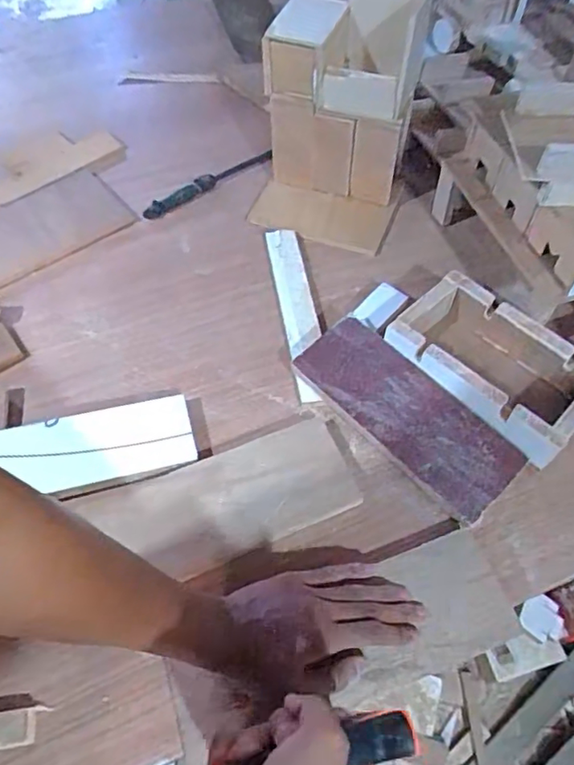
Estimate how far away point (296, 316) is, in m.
0.674
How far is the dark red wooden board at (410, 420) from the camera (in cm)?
58.6
